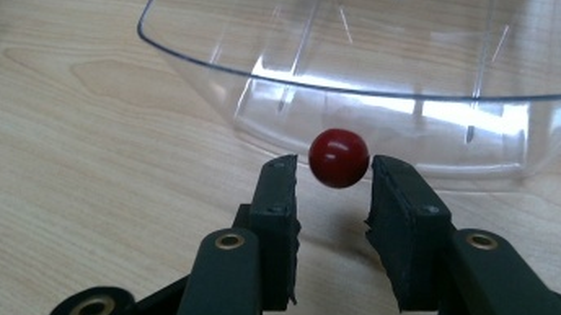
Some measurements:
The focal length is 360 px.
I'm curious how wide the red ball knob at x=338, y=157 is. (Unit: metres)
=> Close to 0.015m.
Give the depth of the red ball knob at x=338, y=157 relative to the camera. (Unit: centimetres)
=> Its depth is about 8.4cm.
